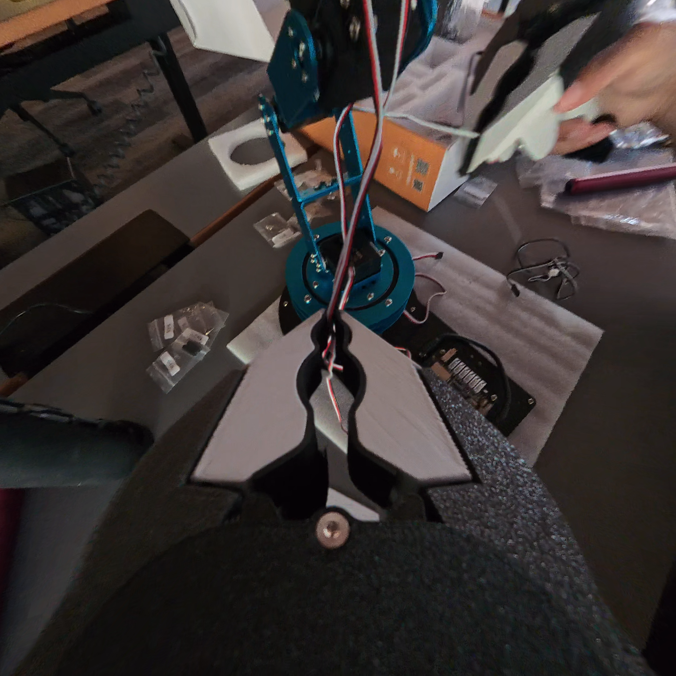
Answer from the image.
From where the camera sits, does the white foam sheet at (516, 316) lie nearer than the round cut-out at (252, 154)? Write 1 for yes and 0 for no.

1

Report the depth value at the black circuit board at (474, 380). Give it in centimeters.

Depth: 27.5 cm.

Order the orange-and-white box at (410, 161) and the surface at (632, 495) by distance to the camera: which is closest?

That's the surface at (632, 495).

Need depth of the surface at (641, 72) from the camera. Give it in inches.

I'd estimate 8.2 in.

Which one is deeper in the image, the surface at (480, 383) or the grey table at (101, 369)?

I think the grey table at (101, 369).

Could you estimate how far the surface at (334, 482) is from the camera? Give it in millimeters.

Roughly 273 mm from the viewpoint.

